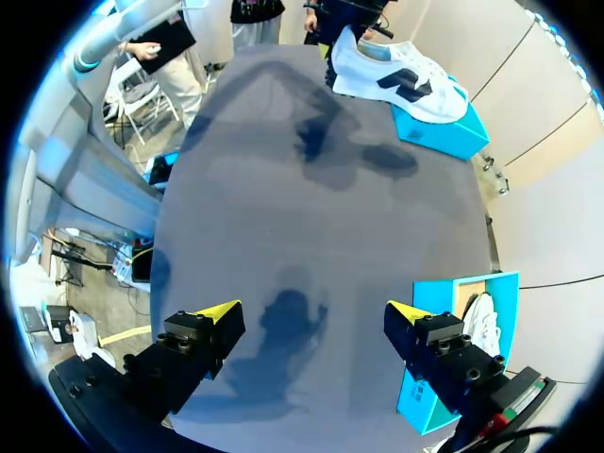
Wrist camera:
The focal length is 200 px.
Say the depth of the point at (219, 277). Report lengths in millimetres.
385 mm.
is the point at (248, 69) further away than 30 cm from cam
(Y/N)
Y.
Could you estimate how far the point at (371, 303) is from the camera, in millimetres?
403 mm.
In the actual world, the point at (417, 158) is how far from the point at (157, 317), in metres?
0.834 m.
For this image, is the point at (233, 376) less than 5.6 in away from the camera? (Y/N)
N.
